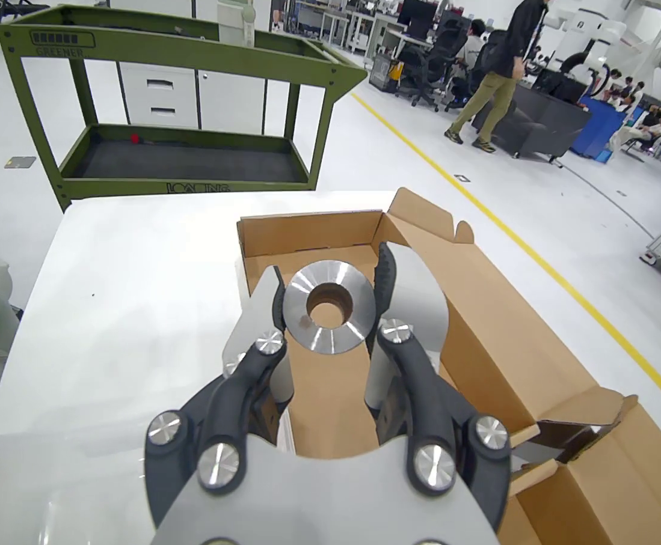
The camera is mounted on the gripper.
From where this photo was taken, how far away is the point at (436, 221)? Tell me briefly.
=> The point at (436, 221) has a depth from the camera of 509 millimeters.
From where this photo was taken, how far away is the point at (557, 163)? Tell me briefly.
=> The point at (557, 163) has a depth from the camera of 3432 millimeters.
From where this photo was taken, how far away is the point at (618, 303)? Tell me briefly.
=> The point at (618, 303) has a depth from the camera of 1535 millimeters.
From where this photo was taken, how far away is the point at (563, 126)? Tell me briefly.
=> The point at (563, 126) has a depth from the camera of 2946 millimeters.
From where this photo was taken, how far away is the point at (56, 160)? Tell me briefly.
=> The point at (56, 160) has a depth from the camera of 1481 millimeters.
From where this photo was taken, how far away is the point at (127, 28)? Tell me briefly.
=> The point at (127, 28) has a depth from the camera of 752 millimeters.
